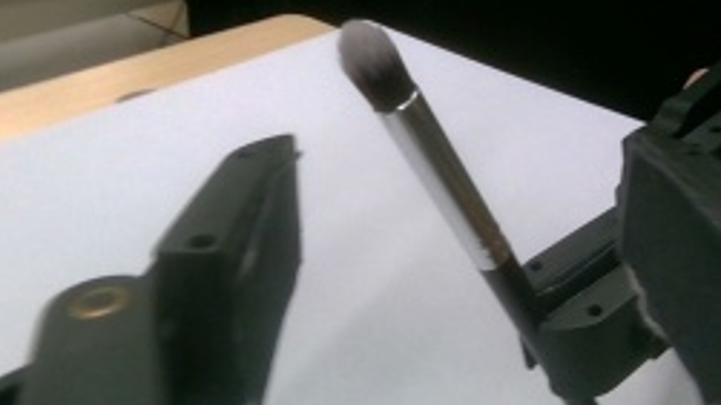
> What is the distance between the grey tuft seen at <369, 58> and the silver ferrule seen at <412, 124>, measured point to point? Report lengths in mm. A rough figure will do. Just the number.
12
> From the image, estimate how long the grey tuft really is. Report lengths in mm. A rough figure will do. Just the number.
14
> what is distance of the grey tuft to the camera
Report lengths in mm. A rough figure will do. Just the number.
88
